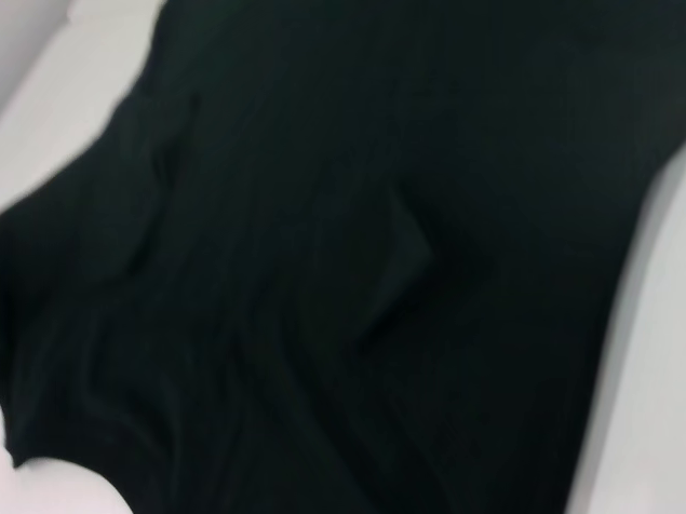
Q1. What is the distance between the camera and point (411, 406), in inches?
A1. approx. 11.4in

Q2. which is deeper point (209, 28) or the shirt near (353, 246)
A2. point (209, 28)

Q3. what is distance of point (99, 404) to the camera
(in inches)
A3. approx. 16.1in

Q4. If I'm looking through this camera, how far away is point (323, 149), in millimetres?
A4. approx. 386mm

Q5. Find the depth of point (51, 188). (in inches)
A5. approx. 22.7in

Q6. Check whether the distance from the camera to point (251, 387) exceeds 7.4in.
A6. yes

